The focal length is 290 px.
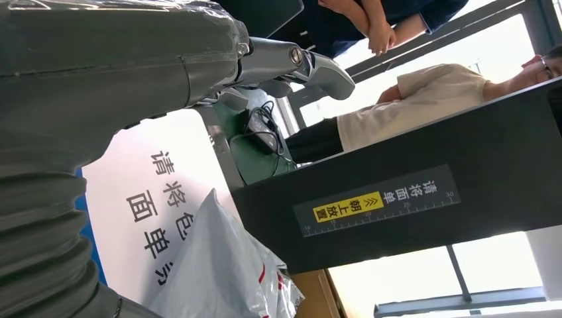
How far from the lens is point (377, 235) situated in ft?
1.187

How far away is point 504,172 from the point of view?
0.302 meters

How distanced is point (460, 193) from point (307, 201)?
0.182 meters

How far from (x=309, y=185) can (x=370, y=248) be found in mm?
114

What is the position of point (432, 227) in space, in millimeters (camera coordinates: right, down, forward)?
(177, 78, 336)

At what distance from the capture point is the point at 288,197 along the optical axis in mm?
401

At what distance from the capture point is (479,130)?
12.04 inches

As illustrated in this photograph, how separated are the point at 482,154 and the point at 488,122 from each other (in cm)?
3.4

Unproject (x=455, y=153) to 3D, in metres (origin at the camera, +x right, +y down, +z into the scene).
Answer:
(0.193, -0.009, 0.317)

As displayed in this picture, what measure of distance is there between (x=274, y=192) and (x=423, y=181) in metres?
0.193

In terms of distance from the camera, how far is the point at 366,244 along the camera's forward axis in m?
0.369

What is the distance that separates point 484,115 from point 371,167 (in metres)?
0.131

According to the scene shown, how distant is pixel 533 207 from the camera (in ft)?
0.971

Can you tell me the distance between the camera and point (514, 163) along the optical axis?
298 millimetres

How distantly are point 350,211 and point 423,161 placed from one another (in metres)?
0.108

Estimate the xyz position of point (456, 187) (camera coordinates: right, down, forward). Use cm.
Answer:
(19.7, 3.0, 32.1)

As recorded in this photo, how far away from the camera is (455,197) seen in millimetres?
322

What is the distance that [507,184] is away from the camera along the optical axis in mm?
302
